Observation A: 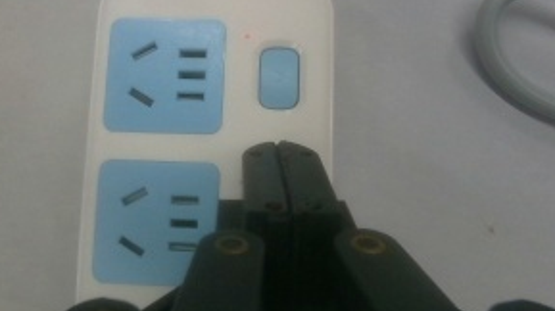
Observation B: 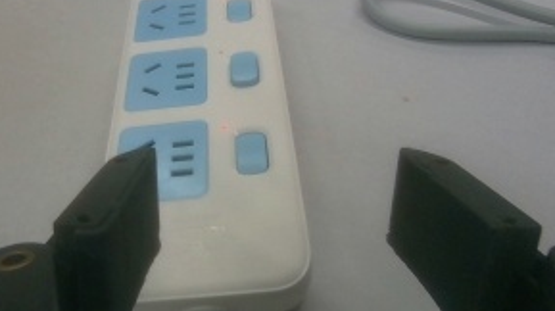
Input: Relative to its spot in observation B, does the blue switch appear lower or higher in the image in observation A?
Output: higher
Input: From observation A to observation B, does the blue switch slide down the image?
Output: yes
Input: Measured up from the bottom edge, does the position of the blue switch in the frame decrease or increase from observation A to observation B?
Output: decrease
